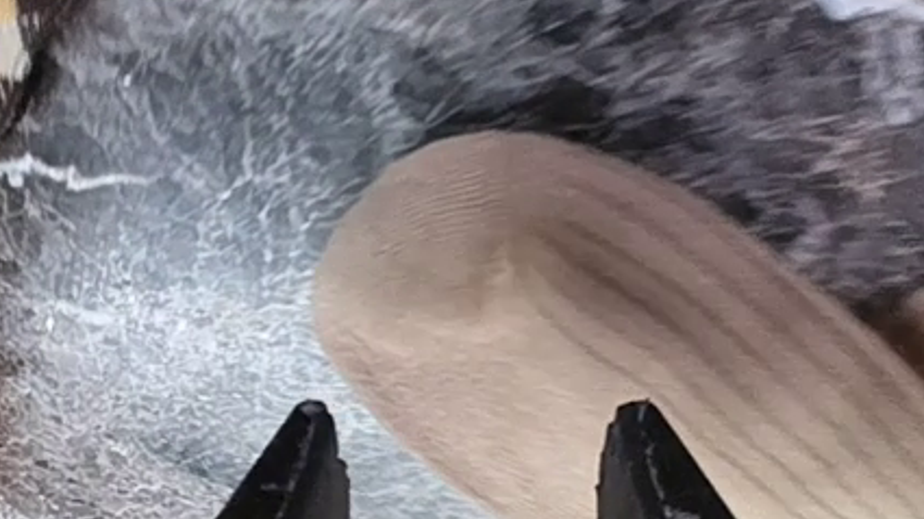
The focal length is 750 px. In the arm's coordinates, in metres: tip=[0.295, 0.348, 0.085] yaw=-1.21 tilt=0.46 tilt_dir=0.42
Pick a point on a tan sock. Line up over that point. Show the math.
Tan sock: pixel (516, 287)
Going straight down, the gripper lands at: (488, 304)
Gap right in the picture ≈ 0.006 m
Gap up in the picture ≈ 0.004 m
Picture right, in the arm's axes = (cos(yaw), sin(yaw)) = (cos(-1.21), sin(-1.21)) = (0.353, -0.936)
Picture up, in the arm's axes = (-sin(yaw), cos(yaw)) = (0.936, 0.353)
Move = gap right × picture right + gap up × picture up = 0.006 × (0.353, -0.936) + 0.004 × (0.936, 0.353) = (0.006, -0.004) m
New position = tip + move = (0.295, 0.348) + (0.006, -0.004) = (0.301, 0.344) m
Distance to move = √(0.006² + (-0.004)²) = 0.007 m
Lined up already (within 0.02 m)? 0.007 < 0.02, so yes
